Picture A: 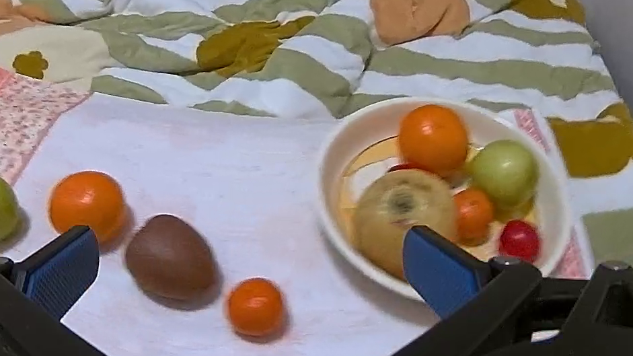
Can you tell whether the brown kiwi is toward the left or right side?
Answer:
left
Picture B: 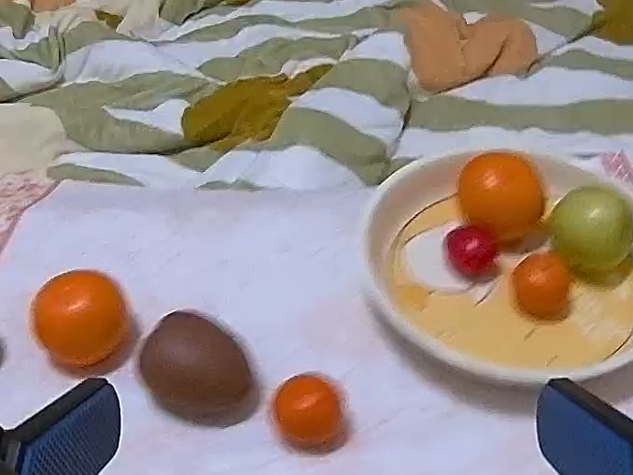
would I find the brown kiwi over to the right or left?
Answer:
left
